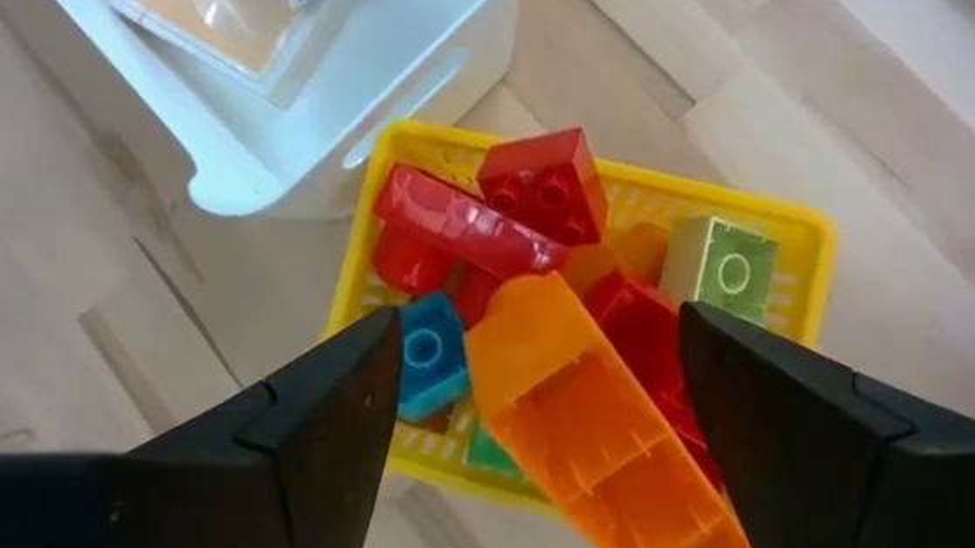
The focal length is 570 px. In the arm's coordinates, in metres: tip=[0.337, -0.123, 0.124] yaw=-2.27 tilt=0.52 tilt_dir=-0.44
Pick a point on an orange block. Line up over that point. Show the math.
Orange block: at (569, 416)
Going straight down, the gripper lands at: (556, 334)
Gap right in the image ≈ 0.002 m
Gap up in the image ≈ -0.018 m
Image right, in the arm's axes = (cos(yaw), sin(yaw)) = (cos(-2.27), sin(-2.27)) = (-0.644, -0.765)
Image up, in the arm's axes = (-sin(yaw), cos(yaw)) = (0.765, -0.644)
Move = gap right · image right + gap up · image up = 0.002 · (-0.644, -0.765) + (-0.018) · (0.765, -0.644) = (-0.015, 0.010) m
Target = tip + move = (0.337, -0.123) + (-0.015, 0.010) = (0.322, -0.113) m
Length of the move = √((-0.015)² + 0.010²) = 0.018 m
Already lined up (within 0.02 m)? 0.018 < 0.02, so yes
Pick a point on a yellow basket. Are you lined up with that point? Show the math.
Yellow basket: at (654, 198)
Going straight down, the gripper lands at: (556, 334)
Gap right in the image ≈ 0.029 m
Gap up in the image ≈ 0.043 m
Image right, in the arm's axes = (cos(yaw), sin(yaw)) = (cos(-2.27), sin(-2.27)) = (-0.644, -0.765)
Image up, in the arm's axes = (-sin(yaw), cos(yaw)) = (0.765, -0.644)
Move = gap right · image right + gap up · image up = 0.029 · (-0.644, -0.765) + 0.043 · (0.765, -0.644) = (0.014, -0.050) m
Target = tip + move = (0.337, -0.123) + (0.014, -0.050) = (0.351, -0.173) m
Length of the move = √(0.014² + (-0.050)²) = 0.052 m
Lined up (within 0.02 m)? 0.052 ≥ 0.02, so no
